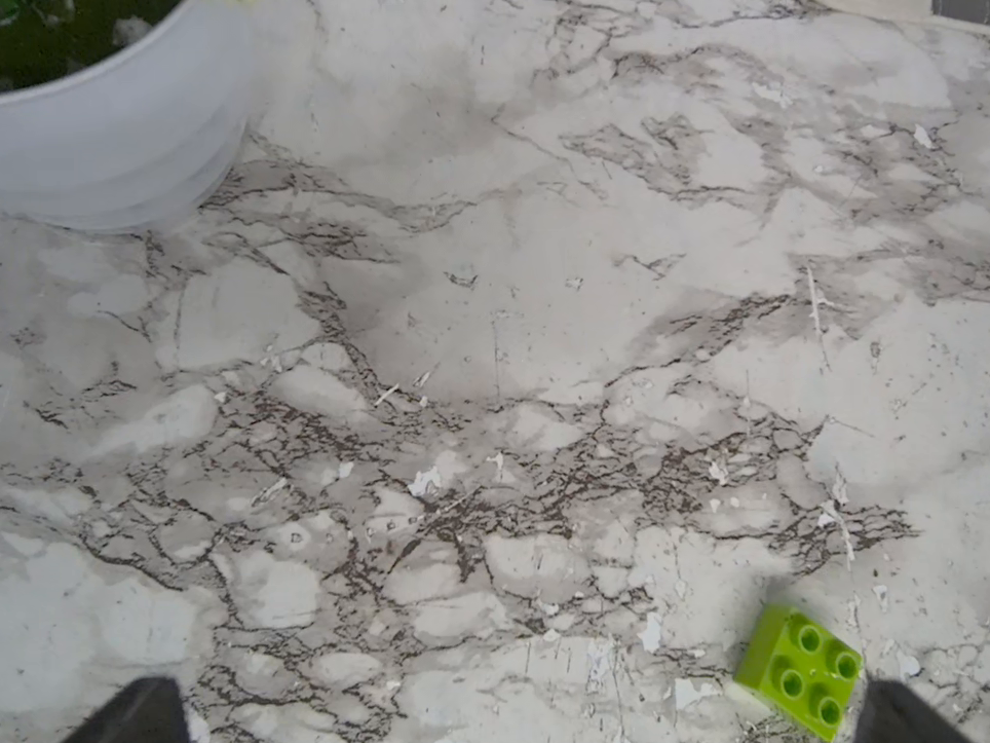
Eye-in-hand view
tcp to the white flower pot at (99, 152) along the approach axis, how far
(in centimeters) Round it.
The white flower pot at (99, 152) is 12 cm ahead.
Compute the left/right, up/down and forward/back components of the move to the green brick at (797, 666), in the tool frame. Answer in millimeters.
In the end effector's own frame, reaching the green brick at (797, 666) takes a move of 103 mm to the right, 127 mm down and 105 mm forward.
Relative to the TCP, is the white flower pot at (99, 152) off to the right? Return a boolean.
False
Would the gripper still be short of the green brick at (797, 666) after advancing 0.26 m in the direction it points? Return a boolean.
False
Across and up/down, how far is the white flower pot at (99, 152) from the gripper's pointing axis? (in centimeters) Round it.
To line the gripper up with the white flower pot at (99, 152) in its own frame, it should move 11 cm to the left and 4 cm up.
